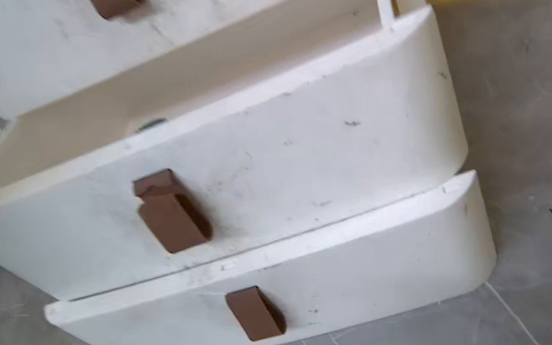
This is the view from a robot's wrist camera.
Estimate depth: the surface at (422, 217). around 202 mm
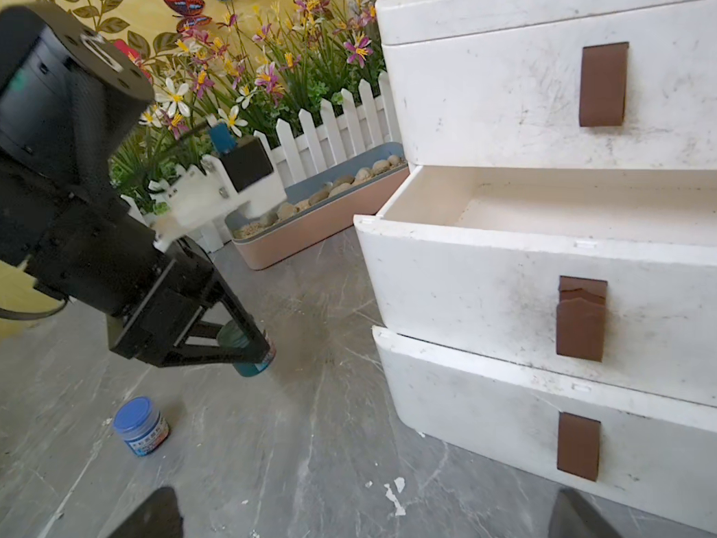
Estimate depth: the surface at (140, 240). around 299 mm
